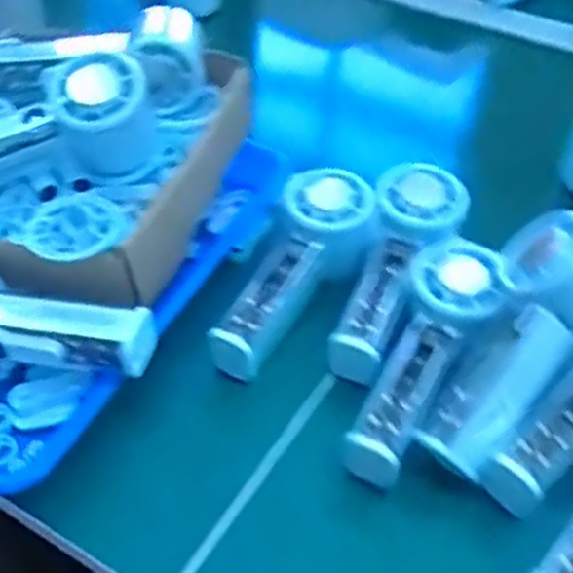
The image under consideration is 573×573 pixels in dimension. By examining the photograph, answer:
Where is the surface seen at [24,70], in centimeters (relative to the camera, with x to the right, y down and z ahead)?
(-18.4, -15.1, 54.6)

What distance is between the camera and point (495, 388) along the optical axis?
435 millimetres

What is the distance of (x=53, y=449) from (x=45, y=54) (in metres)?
0.289

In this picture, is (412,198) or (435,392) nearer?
(435,392)

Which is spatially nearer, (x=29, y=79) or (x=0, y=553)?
(x=29, y=79)

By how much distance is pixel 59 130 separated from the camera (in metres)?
0.476

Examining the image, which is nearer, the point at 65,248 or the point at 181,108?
the point at 65,248

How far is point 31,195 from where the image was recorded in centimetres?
50.1

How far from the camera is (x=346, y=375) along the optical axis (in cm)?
49.0

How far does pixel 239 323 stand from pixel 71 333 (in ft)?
0.332

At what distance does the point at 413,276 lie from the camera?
0.482m

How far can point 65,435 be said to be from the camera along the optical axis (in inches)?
16.89

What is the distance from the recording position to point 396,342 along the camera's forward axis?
46.6 centimetres

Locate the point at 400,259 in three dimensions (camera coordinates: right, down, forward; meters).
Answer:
(0.073, -0.017, 0.502)

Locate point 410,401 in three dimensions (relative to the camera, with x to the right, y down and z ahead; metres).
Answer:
(0.070, 0.064, 0.435)

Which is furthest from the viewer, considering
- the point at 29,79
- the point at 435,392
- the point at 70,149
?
the point at 29,79

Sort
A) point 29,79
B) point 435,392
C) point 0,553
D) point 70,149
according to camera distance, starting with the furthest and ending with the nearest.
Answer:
point 0,553, point 29,79, point 70,149, point 435,392

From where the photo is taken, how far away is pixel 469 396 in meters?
0.434

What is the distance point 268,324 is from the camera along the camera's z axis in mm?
477

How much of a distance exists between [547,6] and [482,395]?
54.4 centimetres

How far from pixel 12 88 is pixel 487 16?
47.0 cm

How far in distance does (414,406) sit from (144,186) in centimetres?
22.2
